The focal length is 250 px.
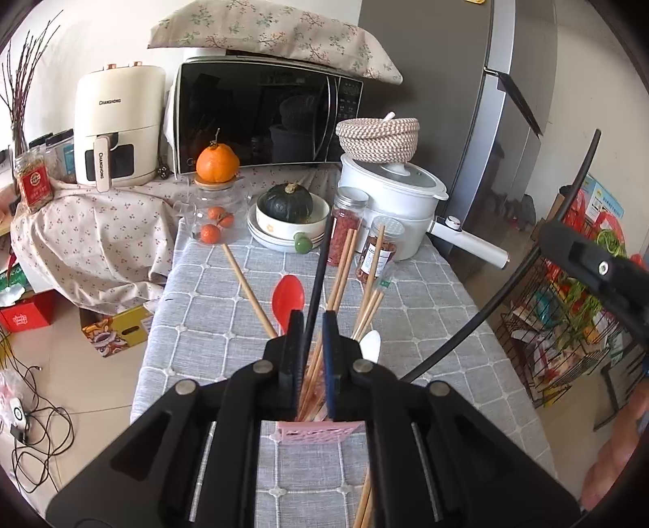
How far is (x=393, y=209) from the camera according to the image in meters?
0.431

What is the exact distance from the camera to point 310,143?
58.0cm

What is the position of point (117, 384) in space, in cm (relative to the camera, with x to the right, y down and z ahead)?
(-51.8, 34.1, 43.9)

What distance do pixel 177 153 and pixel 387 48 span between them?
28.35 inches

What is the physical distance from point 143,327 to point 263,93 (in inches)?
25.58

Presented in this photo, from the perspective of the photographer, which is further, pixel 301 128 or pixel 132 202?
pixel 301 128

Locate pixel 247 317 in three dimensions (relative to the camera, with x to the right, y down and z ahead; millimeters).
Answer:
(-98, 91, 353)

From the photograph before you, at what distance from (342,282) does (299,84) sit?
47.8cm

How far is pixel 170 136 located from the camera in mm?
417

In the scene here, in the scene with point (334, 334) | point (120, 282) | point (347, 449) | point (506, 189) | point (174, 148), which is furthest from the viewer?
point (506, 189)

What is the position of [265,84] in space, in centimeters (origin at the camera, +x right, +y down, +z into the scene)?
(-9.9, -35.7, 42.7)

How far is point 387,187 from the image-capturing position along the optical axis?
0.408m

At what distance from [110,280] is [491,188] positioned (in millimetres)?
1049

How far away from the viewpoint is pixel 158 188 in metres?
0.465

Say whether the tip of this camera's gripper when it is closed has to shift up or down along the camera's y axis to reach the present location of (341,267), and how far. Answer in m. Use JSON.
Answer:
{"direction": "up", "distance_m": 0.025}

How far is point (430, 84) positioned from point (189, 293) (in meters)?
0.774

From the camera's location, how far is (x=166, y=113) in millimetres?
418

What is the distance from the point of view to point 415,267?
1.690 feet

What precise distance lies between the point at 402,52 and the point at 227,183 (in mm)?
672

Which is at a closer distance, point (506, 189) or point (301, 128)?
point (301, 128)

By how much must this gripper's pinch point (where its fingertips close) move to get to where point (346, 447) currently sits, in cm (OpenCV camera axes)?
(3.8, 18.4, 9.0)

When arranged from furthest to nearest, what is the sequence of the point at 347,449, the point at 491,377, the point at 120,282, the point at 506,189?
the point at 506,189
the point at 120,282
the point at 491,377
the point at 347,449

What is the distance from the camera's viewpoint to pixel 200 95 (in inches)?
14.69

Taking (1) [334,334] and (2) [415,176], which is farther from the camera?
(2) [415,176]

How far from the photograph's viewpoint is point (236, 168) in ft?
1.402

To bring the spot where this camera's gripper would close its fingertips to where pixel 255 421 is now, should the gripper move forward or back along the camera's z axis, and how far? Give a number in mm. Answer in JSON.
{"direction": "back", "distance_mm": 75}

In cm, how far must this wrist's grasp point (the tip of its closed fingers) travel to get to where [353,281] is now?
33.6
